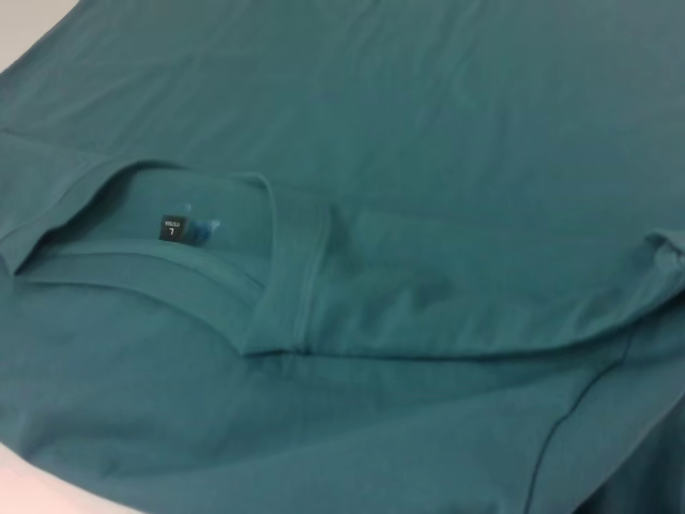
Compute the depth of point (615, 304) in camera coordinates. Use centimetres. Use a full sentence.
Seen from the camera, point (615, 304) lies at a depth of 26.2 centimeters.
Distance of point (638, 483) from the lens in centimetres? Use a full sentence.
Point (638, 483) is at a depth of 22.2 centimeters.
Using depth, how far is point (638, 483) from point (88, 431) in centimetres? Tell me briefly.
Straight-line distance, point (638, 483) to point (88, 431): 22.4 centimeters.
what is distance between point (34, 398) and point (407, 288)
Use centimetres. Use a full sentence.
Measured point to point, point (34, 398) and point (407, 288) are 18.3 centimeters apart.
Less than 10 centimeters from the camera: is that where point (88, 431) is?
Nope
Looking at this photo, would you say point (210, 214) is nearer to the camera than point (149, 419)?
Nope
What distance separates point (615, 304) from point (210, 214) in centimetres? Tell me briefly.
Straight-line distance, point (615, 304) to point (210, 214): 21.6 centimeters.
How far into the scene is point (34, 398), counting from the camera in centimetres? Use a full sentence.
The estimated depth of point (34, 398) from the camera is 31.0 centimeters.
